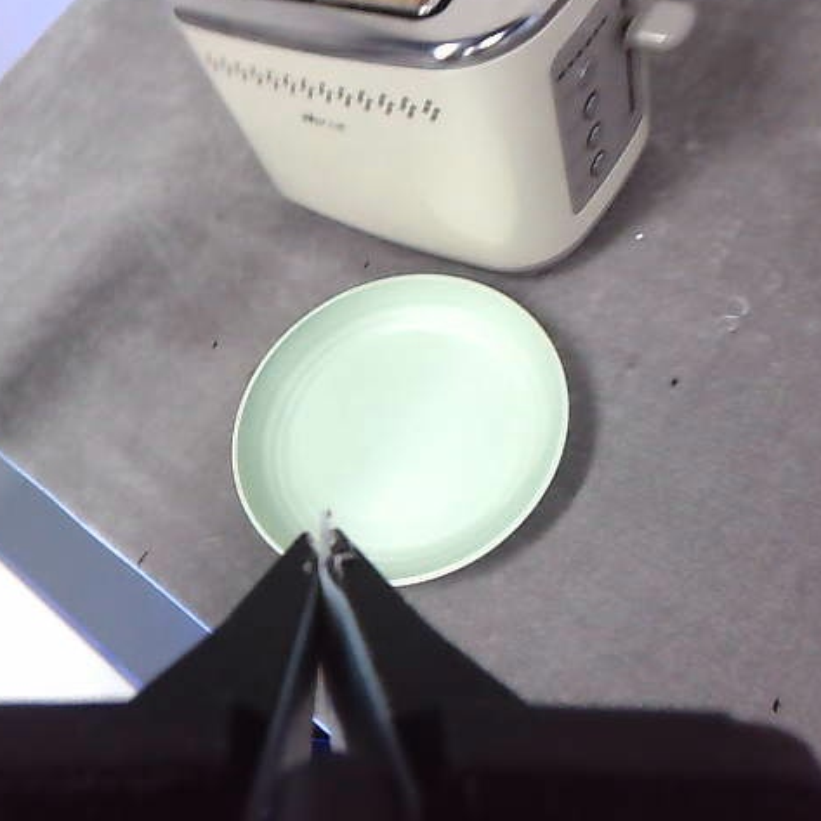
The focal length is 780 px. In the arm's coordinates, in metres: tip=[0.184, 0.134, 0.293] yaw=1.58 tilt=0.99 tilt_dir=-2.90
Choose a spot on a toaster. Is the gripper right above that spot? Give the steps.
Toaster: pixel (466, 125)
Spot straight below the gripper: (512, 781)
Offset right in the image: about 0.026 m (as if seen from straight overhead; perspective puts the point's pixel left of the landing spot)
Offset up in the image: about 0.266 m
Image right, in the arm's axes = (cos(yaw), sin(yaw)) = (cos(1.58), sin(1.58)) = (-0.009, 1.000)
Image up, in the arm's axes = (-sin(yaw), cos(yaw)) = (-1.000, -0.009)
Move = offset right * image right + offset up * image up = 0.026 * (-0.009, 1.000) + 0.266 * (-1.000, -0.009) = (-0.266, 0.024) m
Goal = tip + move = (0.184, 0.134) + (-0.266, 0.024) = (-0.082, 0.158) m
Distance to move = sqrt((-0.266)^2 + 0.024^2) = 0.267 m
Lined up (within 0.02 m)? 0.267 >= 0.02, so no
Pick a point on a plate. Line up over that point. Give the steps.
Plate: pixel (403, 413)
Spot straight below the gripper: (512, 781)
Offset right in the image: about -0.039 m
Offset up in the image: about 0.198 m
Image right, in the arm's axes = (cos(yaw), sin(yaw)) = (cos(1.58), sin(1.58)) = (-0.009, 1.000)
Image up, in the arm's axes = (-sin(yaw), cos(yaw)) = (-1.000, -0.009)
Move = offset right * image right + offset up * image up = -0.039 * (-0.009, 1.000) + 0.198 * (-1.000, -0.009) = (-0.198, -0.041) m
Goal = tip + move = (0.184, 0.134) + (-0.198, -0.041) = (-0.014, 0.093) m
Distance to move = sqrt((-0.198)^2 + (-0.041)^2) = 0.202 m
Lined up already (within 0.02 m)? 0.202 >= 0.02, so no
